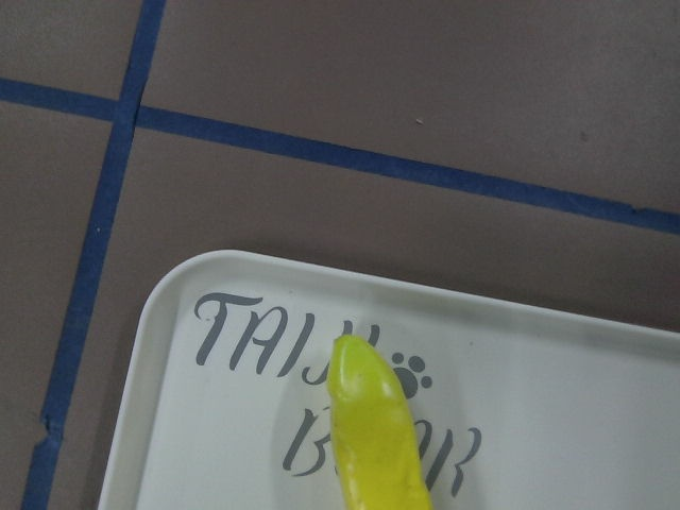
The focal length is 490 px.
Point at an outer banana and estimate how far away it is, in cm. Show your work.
Pixel: (374, 441)
Endpoints: (332, 435), (410, 417)
Size in pixels = sqrt((410 - 332)^2 + (435 - 417)^2) = 80 px
True size ≈ 2.9 cm
Depth = focal length * true size / size in pixels = 490 * 2.9 / 80 = 17.8 cm
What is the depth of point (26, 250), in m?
0.204
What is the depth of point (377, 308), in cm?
21.2
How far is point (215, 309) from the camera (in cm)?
20.6
